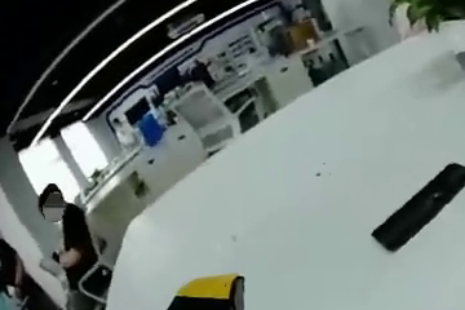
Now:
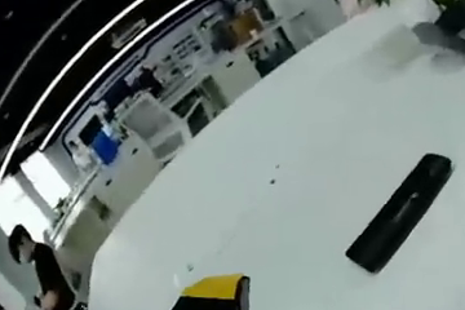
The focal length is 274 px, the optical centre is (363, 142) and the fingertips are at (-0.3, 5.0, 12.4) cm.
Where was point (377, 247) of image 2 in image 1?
[399, 231]
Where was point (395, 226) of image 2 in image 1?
[417, 216]
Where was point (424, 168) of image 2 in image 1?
[446, 174]
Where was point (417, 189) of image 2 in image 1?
[439, 190]
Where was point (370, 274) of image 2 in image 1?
[389, 252]
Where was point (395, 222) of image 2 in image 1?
[417, 213]
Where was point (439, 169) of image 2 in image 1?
[459, 177]
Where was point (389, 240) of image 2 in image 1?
[410, 227]
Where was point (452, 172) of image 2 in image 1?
out of view
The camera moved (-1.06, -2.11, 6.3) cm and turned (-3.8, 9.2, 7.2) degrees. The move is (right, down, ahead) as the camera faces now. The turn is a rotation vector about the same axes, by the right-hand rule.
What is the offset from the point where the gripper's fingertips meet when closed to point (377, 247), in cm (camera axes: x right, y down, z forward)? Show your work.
Same point in image 1: (399, 231)
Lens distortion: small
With the camera's turn undone = (399, 231) rotated by (3.8, -9.2, -7.2) degrees = (364, 208)
Disparity in y = 208 - 247 = -39 px
Pixels from centre = 208 - 142 = 66 px
Depth = (focal length · move down - pixels from centre · move ahead) / disparity = (274 · (-2.11) - 66 · 6.3) / (-39) = (-578.14 - 415.8) / (-39) = -993.94 / (-39) = 25.5 cm
Right of the camera ≈ 1.4 cm
Down from the camera ≈ 10.3 cm
Offset = (right, down, depth) - fingertips = (1.4, 10.3, 25.5) - (-0.3, 5.0, 12.4) = (1.7, 5.3, 13.1) cm
Between the fingers? no
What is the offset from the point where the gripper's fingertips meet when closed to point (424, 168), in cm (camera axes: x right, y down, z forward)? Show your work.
Same point in image 1: (446, 174)
Lens distortion: too large to triangulate
Estimated depth ≈ 30.2 cm
Right of the camera ≈ 6.8 cm
Down from the camera ≈ 3.0 cm
Offset = (right, down, depth) - fingertips = (6.8, 3.0, 30.2) - (-0.3, 5.0, 12.4) = (7.1, -2.0, 17.8) cm
Between the fingers? no
